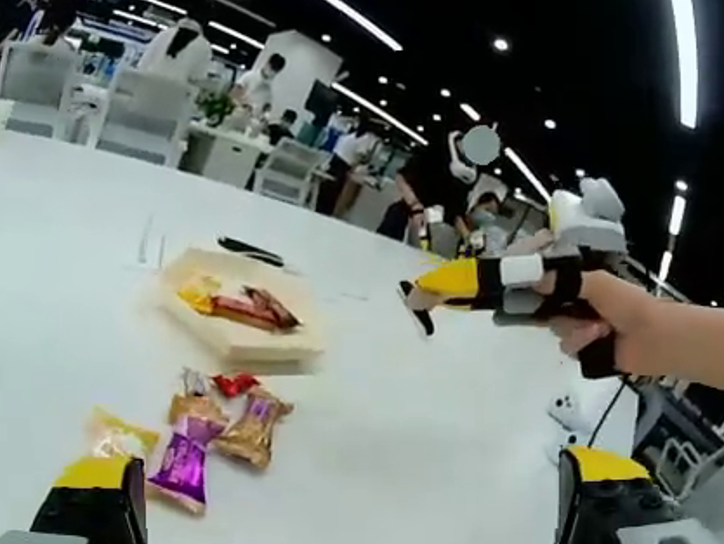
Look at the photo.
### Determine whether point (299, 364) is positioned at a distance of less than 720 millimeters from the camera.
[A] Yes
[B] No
A

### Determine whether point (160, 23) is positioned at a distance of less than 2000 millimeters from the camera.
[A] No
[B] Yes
A

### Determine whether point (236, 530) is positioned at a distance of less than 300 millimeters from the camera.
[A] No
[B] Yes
B

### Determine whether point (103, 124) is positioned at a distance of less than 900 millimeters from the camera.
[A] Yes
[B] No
B

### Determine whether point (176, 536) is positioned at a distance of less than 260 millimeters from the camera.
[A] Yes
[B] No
A

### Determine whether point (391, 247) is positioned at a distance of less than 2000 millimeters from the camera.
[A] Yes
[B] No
A

